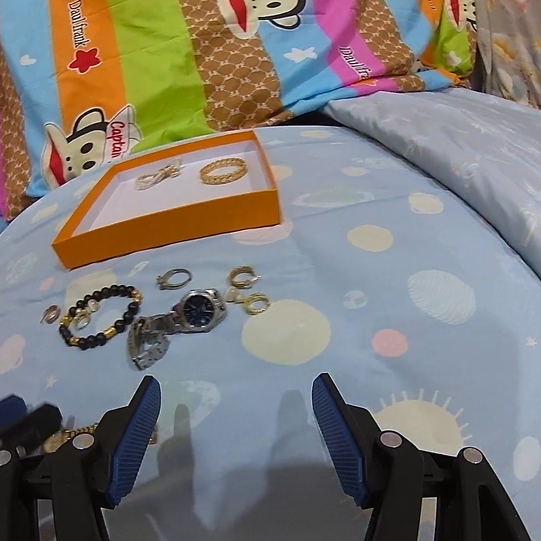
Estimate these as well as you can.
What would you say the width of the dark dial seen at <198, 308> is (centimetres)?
1.8 centimetres
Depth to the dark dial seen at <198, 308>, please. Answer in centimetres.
17.4 centimetres
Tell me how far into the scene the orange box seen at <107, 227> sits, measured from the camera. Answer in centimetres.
22.8 centimetres
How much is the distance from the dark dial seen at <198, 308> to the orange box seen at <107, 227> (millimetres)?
122 millimetres
